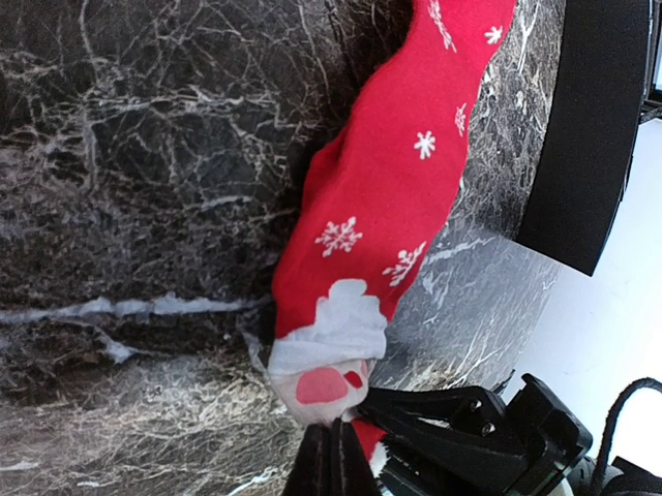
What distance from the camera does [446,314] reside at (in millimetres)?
226

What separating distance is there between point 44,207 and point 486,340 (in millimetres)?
391

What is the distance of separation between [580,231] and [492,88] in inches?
6.24

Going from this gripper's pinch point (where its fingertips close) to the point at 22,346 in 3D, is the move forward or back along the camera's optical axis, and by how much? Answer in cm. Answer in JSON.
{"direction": "back", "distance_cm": 2.8}

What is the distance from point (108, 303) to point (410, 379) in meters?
0.207

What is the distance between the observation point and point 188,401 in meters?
0.105

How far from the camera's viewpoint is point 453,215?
177 mm

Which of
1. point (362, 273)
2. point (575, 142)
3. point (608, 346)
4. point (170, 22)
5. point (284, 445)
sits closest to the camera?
point (170, 22)

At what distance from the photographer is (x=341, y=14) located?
0.087 m

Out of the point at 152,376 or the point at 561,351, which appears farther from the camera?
the point at 561,351

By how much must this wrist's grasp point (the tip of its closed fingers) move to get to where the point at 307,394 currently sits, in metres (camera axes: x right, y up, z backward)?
(-0.007, 0.007, -0.013)

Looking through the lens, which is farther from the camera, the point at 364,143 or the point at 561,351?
the point at 561,351

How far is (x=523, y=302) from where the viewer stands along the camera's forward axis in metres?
0.429

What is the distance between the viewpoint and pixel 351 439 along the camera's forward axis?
3.00 inches

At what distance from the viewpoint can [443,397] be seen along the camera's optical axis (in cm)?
16.2

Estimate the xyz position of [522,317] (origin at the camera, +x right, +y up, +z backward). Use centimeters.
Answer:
(30.6, -10.4, -47.8)

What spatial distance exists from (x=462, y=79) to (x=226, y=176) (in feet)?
0.306

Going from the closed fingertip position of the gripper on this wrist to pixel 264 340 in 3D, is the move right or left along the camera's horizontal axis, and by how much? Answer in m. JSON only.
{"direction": "left", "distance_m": 0.022}

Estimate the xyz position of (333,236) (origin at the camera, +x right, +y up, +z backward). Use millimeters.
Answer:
(3, 4, -107)

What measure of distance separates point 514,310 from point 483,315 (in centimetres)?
14.6

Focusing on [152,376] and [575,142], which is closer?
[152,376]

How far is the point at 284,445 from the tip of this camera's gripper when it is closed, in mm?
84

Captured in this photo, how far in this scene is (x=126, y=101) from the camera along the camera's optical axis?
0.204ft

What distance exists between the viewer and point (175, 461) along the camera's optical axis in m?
0.111

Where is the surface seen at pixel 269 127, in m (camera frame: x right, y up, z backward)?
(-0.014, 0.032, -0.088)

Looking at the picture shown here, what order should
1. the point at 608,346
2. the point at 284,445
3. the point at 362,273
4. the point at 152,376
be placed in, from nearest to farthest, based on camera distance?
the point at 152,376
the point at 362,273
the point at 284,445
the point at 608,346

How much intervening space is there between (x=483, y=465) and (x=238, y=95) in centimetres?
15.7
